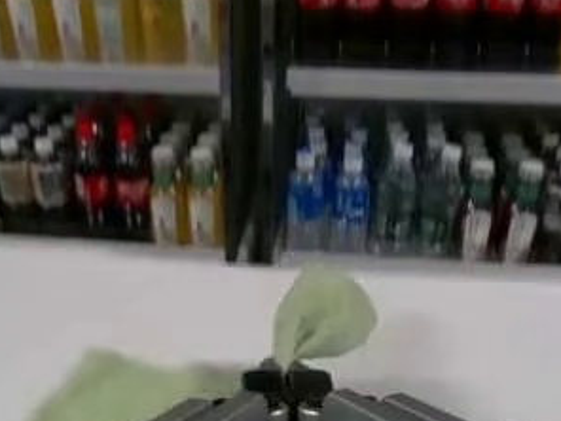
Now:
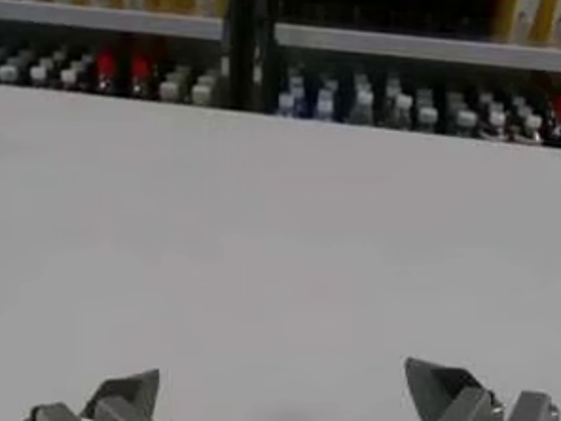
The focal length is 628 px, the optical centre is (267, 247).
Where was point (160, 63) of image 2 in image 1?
[152, 121]
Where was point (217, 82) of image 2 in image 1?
[221, 140]
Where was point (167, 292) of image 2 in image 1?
out of view
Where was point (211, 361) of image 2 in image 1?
out of view
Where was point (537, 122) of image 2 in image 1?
out of view
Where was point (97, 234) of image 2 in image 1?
out of view
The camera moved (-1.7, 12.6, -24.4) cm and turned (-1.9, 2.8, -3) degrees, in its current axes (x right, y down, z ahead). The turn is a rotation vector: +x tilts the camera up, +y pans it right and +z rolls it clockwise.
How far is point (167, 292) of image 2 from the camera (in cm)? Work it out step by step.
Same point in image 1: out of view, so can't triangulate
Depth ≈ 36.5 cm
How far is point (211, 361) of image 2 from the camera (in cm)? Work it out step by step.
Same point in image 1: out of view, so can't triangulate
Depth ≈ 32.1 cm
